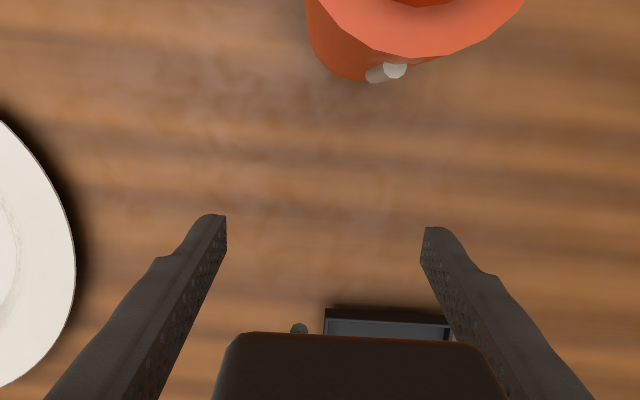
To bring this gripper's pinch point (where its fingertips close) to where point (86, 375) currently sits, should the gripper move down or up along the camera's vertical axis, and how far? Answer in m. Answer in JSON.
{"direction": "down", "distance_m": 0.019}

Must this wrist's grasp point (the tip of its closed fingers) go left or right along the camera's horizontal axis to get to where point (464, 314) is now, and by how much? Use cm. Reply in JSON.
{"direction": "right", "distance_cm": 4.1}

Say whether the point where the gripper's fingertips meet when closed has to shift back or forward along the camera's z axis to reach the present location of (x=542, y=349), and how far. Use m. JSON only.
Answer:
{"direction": "back", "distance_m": 0.071}

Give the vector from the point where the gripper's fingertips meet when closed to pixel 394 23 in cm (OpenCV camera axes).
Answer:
(1.8, -6.4, -5.9)

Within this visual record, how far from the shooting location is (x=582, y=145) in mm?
291

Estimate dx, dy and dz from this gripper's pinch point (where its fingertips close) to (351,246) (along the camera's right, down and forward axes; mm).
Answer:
(22, 19, 140)

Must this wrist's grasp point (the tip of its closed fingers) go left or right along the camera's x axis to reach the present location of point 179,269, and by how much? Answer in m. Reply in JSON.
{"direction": "left", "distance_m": 0.044}

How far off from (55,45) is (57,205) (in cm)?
10.8

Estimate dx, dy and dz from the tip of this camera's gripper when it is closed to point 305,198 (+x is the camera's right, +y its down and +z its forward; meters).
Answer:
(-0.013, -0.017, 0.131)

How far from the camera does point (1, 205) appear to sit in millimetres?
291

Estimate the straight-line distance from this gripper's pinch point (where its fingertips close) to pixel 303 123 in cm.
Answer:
13.7

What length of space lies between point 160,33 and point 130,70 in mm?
33

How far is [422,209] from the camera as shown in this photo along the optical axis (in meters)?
0.301

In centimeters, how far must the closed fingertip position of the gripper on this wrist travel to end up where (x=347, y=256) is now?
14.6

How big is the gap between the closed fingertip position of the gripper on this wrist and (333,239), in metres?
0.140

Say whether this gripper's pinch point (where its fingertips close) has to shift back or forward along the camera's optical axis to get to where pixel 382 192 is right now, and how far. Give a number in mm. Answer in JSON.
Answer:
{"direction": "forward", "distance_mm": 130}

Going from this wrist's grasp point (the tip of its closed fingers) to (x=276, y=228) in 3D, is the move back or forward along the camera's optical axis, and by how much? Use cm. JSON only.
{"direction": "forward", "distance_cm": 13.6}

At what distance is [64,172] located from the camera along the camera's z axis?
292 mm

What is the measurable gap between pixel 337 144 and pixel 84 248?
20.7 centimetres

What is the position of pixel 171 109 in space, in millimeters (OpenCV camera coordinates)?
(-104, -63, 282)
